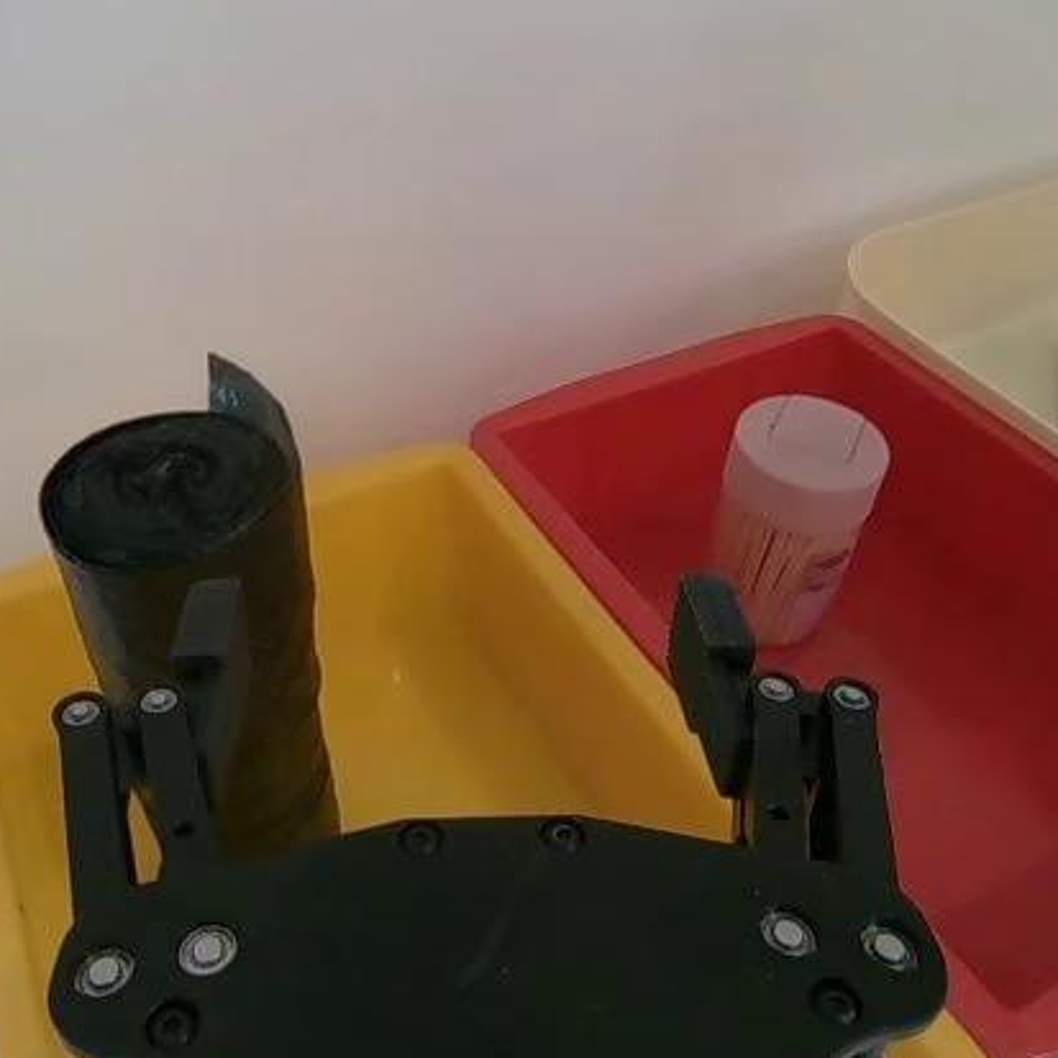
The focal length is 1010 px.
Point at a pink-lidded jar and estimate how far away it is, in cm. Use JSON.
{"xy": [808, 462], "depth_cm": 33.6}
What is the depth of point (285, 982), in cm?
9.7
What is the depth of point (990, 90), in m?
0.47
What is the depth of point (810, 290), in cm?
49.8
